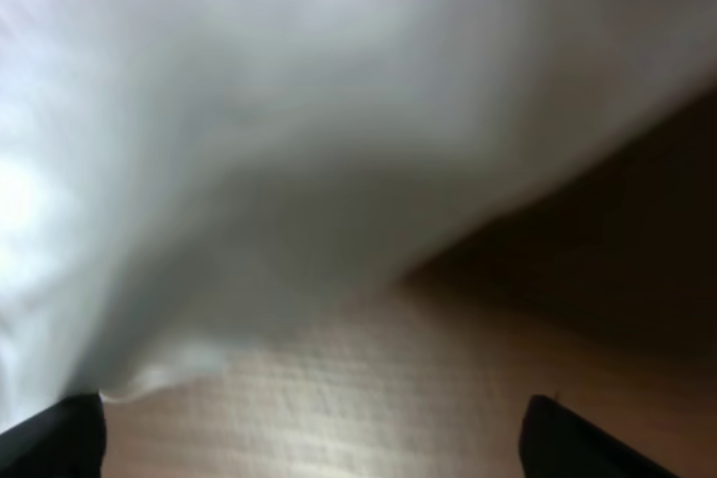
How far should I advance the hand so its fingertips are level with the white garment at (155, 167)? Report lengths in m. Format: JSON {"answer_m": 0.058}
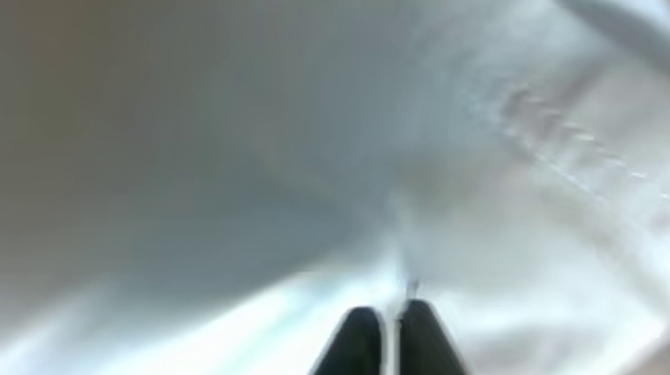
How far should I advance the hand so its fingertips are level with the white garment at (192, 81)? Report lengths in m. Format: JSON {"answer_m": 0.019}
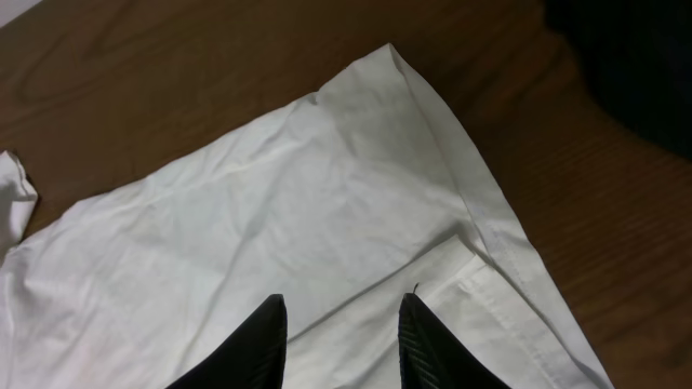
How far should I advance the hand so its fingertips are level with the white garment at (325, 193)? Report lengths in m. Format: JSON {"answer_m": 0.171}
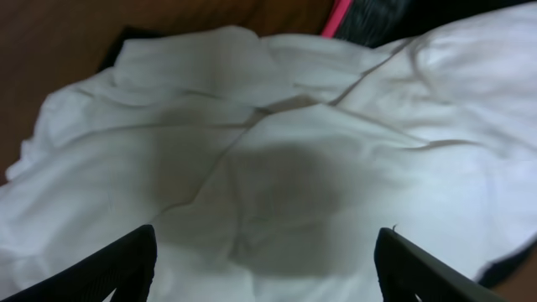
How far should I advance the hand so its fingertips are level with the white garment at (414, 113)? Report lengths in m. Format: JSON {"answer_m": 0.073}
